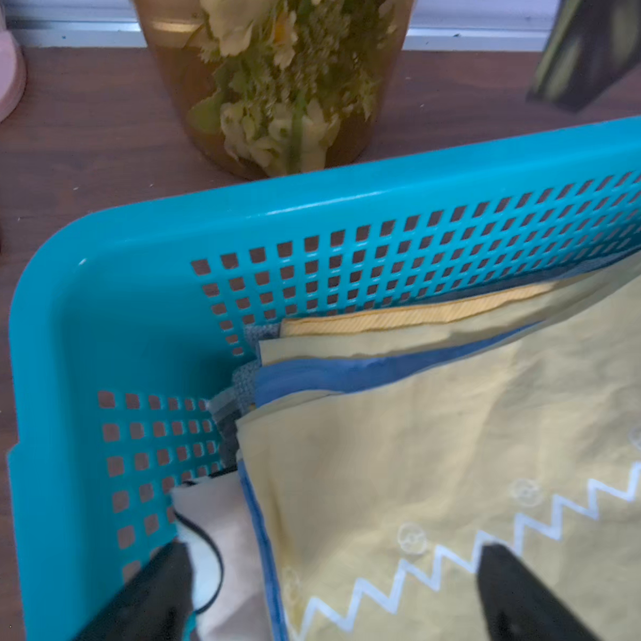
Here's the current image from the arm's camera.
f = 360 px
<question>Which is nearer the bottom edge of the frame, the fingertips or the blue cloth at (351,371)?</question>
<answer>the fingertips</answer>
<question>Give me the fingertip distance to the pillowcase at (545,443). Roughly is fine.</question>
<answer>about 117 mm</answer>
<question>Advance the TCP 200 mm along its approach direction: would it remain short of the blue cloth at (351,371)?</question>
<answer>nope</answer>
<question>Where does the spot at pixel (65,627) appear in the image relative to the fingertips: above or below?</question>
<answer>below</answer>
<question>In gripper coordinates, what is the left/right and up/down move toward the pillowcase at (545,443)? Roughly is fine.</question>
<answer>right by 95 mm / down by 28 mm</answer>
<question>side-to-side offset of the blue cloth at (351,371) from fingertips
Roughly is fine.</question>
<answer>right by 8 mm</answer>
